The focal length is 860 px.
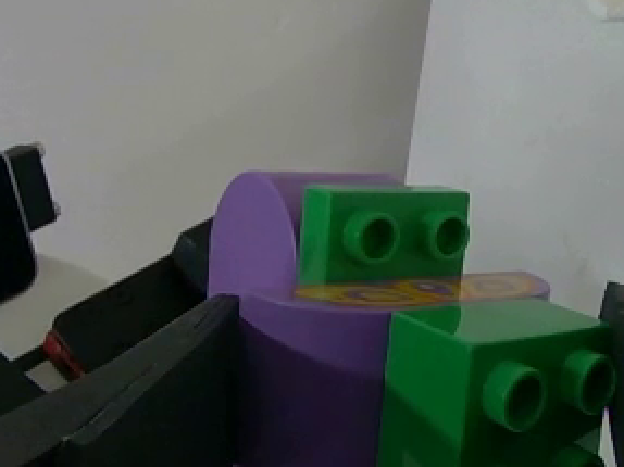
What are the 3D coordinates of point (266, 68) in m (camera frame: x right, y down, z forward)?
(-0.036, -0.136, 0.715)

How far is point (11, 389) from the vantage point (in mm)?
200

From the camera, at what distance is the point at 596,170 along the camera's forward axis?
41.3cm

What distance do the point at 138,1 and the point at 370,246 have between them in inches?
22.77

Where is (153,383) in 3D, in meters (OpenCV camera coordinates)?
(-0.018, 0.018, 0.107)

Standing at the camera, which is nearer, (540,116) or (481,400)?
(481,400)

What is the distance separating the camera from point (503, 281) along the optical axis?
15.3cm

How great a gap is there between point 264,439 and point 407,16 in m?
0.631

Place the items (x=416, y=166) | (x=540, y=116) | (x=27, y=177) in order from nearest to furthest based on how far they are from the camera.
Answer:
(x=27, y=177) → (x=540, y=116) → (x=416, y=166)

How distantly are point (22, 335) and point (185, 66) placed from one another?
49.2cm

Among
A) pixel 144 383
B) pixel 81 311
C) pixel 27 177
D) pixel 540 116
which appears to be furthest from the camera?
pixel 540 116

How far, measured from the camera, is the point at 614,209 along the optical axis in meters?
0.396

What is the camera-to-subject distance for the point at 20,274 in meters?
0.250

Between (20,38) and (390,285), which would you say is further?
(20,38)

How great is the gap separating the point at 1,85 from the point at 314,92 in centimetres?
23.7

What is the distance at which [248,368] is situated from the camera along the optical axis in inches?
5.57

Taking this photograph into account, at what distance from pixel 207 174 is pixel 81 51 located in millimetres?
136

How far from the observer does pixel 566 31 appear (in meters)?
0.449

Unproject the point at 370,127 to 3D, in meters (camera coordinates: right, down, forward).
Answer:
(0.052, -0.093, 0.749)

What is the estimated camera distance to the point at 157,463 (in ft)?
0.354

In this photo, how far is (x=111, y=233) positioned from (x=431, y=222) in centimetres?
60.8

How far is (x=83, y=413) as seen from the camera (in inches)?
3.82

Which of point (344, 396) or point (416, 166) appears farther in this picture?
point (416, 166)
